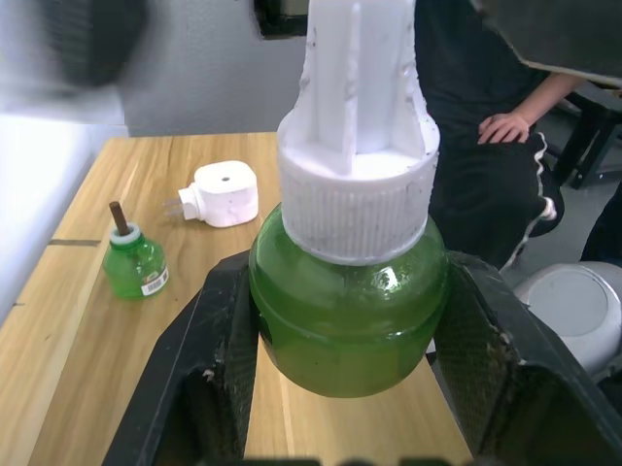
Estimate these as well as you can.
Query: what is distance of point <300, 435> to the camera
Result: The depth is 9.2 in.
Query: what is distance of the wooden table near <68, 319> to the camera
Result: The depth is 11.4 in.
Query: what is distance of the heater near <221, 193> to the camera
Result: The depth is 14.0 in.
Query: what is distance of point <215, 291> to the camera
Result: The depth is 2.8 in.
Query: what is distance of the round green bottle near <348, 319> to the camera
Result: The depth is 2.6 in.
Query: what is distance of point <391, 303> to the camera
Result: The depth is 2.6 in.
